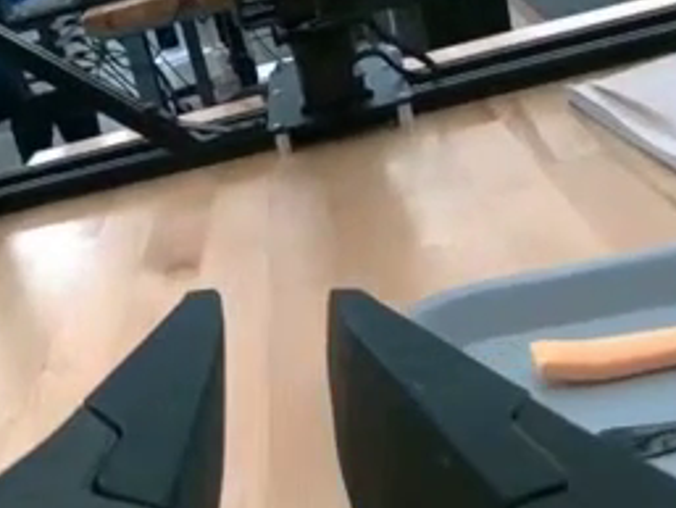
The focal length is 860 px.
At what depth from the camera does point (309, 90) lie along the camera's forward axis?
2.451 feet

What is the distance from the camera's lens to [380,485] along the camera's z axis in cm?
9.3

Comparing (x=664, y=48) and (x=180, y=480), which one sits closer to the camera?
(x=180, y=480)

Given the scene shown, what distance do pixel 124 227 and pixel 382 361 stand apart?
61.0 cm

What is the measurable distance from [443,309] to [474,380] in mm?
346

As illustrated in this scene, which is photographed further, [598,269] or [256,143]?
[256,143]

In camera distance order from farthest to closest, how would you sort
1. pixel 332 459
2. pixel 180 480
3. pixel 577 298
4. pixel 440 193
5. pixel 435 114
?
pixel 435 114 → pixel 440 193 → pixel 577 298 → pixel 332 459 → pixel 180 480

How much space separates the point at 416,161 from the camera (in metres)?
0.657

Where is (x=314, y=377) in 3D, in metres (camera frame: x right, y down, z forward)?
(-0.013, 0.061, 0.434)

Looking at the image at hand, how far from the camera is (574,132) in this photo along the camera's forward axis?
2.105 feet

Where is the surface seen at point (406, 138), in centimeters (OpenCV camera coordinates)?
(5.4, -9.5, 70.7)

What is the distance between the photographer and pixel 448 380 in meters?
0.083

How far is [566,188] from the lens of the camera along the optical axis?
1.844ft

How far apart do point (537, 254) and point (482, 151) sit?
168 mm

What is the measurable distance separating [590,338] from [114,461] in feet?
1.225

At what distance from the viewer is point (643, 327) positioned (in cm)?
41.1

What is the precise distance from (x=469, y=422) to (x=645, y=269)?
1.225 ft

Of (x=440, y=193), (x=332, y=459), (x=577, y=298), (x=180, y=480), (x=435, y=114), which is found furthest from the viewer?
(x=435, y=114)

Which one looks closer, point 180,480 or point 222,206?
point 180,480

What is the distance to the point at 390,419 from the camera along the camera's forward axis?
0.089m

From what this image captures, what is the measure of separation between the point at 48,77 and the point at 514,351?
1.695 feet

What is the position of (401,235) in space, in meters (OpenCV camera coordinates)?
(0.038, -0.013, 0.555)

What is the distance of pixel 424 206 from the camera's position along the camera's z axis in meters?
0.583
